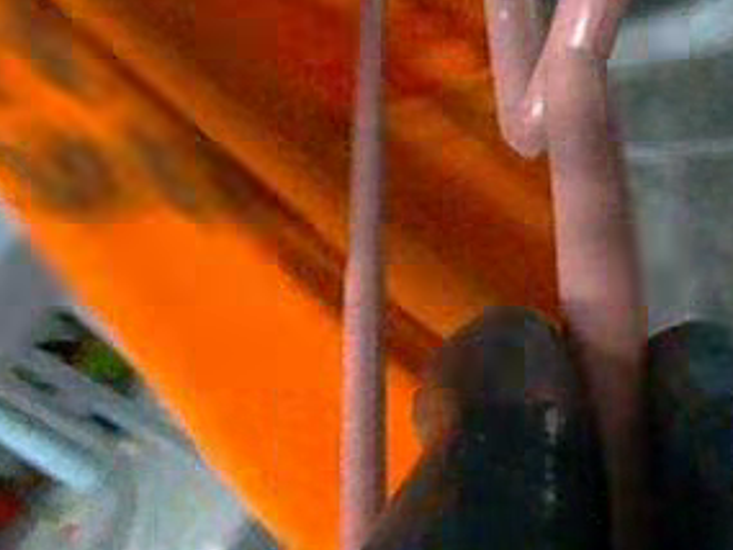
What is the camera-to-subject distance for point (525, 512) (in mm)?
63

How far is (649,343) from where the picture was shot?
88 mm

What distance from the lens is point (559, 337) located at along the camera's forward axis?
0.276ft

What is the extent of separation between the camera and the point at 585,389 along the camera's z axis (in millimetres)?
82

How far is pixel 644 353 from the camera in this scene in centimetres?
8.7

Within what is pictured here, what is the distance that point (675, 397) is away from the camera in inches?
2.98
